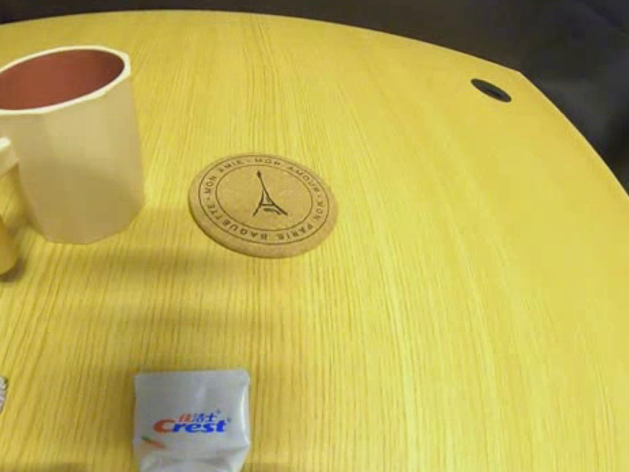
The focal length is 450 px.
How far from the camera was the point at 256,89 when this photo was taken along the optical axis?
36.0 cm

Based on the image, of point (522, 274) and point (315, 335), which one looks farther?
point (522, 274)

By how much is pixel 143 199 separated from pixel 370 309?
0.477 ft

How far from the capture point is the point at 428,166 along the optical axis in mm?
331

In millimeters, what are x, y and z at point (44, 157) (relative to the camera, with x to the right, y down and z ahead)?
(-115, -45, 165)

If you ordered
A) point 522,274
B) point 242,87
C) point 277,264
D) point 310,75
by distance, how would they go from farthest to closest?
1. point 310,75
2. point 242,87
3. point 522,274
4. point 277,264

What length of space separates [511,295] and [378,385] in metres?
0.123

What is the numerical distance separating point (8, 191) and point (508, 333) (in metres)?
0.326

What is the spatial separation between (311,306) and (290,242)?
4.4cm

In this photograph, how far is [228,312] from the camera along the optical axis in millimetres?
207

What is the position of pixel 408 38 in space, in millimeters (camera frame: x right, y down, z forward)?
(152, -311, 550)

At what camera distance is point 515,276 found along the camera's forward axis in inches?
10.82

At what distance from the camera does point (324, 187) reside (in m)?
0.280

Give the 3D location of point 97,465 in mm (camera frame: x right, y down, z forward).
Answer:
(-85, 108, 139)

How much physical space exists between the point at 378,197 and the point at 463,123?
0.604 ft

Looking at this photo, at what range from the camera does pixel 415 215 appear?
0.287m

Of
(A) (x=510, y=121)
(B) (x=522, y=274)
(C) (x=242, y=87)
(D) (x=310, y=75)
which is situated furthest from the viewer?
(A) (x=510, y=121)

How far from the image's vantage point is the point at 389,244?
263 millimetres

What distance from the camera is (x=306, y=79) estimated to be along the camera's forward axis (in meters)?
0.390

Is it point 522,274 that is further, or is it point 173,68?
point 173,68

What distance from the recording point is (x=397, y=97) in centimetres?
40.3

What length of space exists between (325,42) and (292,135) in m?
0.231

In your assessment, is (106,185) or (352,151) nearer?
(106,185)
